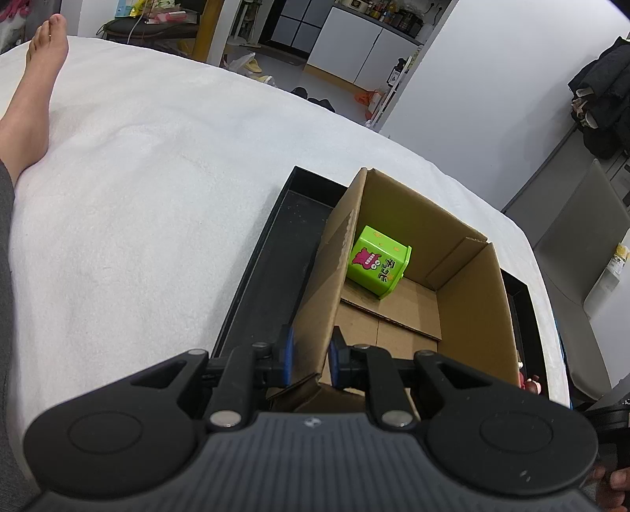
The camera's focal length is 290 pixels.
> The bed @ column 138, row 189 and the spot at pixel column 181, row 389: which of them is farther from the lens?
a: the bed @ column 138, row 189 b: the spot at pixel column 181, row 389
a
> how far behind the spot at pixel column 70, row 292, depth-wise, is the spot at pixel column 490, row 153?
a: 46.6 cm b: 114.0 cm c: 72.9 cm
b
> Between the spot at pixel column 490, row 153 and the bed @ column 138, row 189, how far is it?
a: 271.4 cm b: 166.7 cm
b
> Which is closer to the camera if you compare the spot at pixel column 247, row 27 and the spot at pixel column 556, row 199?
a: the spot at pixel column 247, row 27 b: the spot at pixel column 556, row 199
b
> Assess if the spot at pixel column 501, row 325 is at a larger distance from the camera than the spot at pixel column 133, row 148.
a: Yes b: No
b
> Report the point-to-point distance between the spot at pixel column 247, row 27 and the spot at pixel column 70, row 292.
a: 333.9 cm b: 104.5 cm c: 58.4 cm d: 186.8 cm
a
